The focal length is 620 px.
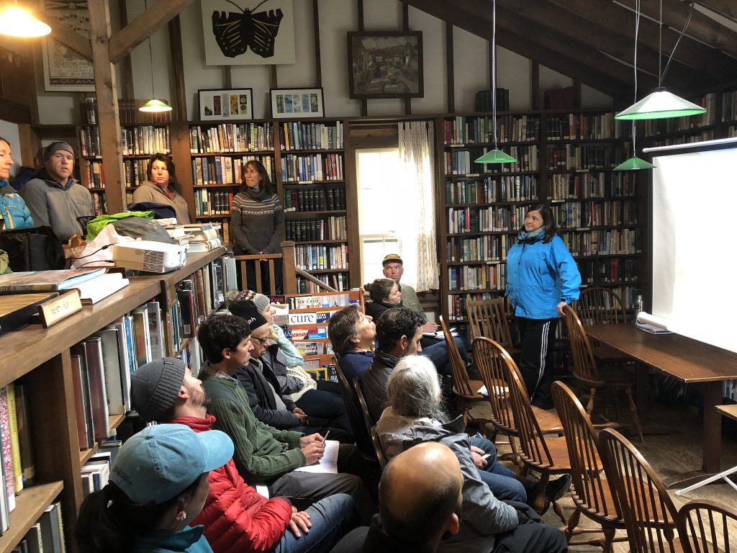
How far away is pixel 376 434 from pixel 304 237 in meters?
4.11

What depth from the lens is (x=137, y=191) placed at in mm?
5602

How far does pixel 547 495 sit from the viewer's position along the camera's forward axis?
290 cm

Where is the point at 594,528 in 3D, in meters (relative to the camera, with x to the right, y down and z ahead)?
(1.07, 1.19, 2.94)

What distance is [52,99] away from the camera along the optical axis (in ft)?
19.5

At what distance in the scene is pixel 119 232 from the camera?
2.61 meters

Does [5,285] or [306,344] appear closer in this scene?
[5,285]

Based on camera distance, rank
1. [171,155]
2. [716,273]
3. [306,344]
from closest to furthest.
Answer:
1. [716,273]
2. [306,344]
3. [171,155]

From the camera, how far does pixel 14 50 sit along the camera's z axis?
5.41m

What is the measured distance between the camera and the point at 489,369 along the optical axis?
3.36m

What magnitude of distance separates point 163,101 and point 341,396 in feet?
12.0

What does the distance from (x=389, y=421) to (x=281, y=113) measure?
451cm

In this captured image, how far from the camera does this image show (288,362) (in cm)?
378

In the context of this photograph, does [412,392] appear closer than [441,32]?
Yes

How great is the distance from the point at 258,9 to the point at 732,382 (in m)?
5.22

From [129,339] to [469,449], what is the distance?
1.16 m

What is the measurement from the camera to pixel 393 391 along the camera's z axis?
2209 mm

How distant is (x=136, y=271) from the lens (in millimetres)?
2373

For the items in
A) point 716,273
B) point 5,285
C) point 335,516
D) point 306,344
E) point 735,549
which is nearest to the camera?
point 5,285

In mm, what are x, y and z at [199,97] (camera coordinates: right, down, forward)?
(-1650, -1742, 6070)

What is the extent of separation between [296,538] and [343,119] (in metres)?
4.74

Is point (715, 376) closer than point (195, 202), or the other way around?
point (715, 376)

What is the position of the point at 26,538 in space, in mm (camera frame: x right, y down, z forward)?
(-692, 530, 1264)
